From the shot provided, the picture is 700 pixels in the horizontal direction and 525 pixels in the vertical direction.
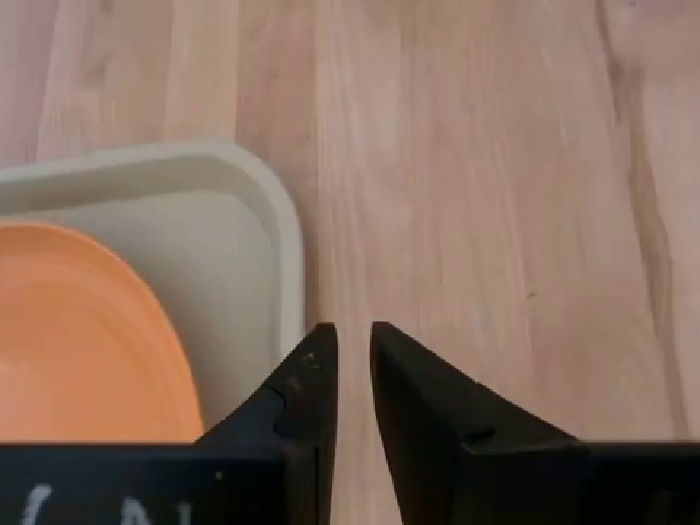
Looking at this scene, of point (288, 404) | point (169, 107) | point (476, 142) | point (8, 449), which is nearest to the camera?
point (8, 449)

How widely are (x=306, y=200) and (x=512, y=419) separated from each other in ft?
0.683

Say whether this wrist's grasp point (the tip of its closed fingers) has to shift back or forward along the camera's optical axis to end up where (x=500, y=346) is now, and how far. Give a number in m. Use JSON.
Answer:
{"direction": "forward", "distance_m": 0.115}

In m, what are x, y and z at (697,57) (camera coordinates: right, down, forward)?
(0.163, -0.097, 0.236)

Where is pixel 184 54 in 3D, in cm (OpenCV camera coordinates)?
(-10.8, -13.5, 29.8)

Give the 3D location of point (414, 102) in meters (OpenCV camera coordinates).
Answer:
(0.035, -0.087, 0.260)

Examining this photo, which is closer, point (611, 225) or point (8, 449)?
point (8, 449)

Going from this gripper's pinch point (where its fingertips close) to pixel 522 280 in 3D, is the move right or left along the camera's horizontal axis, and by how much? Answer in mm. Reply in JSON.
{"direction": "right", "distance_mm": 80}

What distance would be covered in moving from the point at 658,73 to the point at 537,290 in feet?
0.396

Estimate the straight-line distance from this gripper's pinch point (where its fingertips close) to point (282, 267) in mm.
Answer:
138

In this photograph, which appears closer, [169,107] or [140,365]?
[140,365]

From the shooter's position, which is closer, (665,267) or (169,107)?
(665,267)

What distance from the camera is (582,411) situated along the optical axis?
8.36 inches

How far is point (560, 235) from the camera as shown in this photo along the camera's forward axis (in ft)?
0.757

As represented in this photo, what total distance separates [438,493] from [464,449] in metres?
0.013

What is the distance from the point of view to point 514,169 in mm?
242

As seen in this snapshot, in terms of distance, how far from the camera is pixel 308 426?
0.060 metres

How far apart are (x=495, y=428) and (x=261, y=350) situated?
0.195 meters

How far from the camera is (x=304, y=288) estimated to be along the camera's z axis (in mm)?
239

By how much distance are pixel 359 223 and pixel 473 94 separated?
0.091 m

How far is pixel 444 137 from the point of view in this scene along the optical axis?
0.830 feet

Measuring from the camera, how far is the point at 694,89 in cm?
23.3

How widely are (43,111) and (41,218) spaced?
0.260 ft

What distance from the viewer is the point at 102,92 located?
0.999 feet

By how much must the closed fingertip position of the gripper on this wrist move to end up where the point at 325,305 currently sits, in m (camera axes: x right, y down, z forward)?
(-0.014, 0.002, 0.135)

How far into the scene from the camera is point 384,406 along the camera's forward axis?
0.306 ft

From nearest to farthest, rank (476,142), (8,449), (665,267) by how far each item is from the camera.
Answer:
(8,449), (665,267), (476,142)
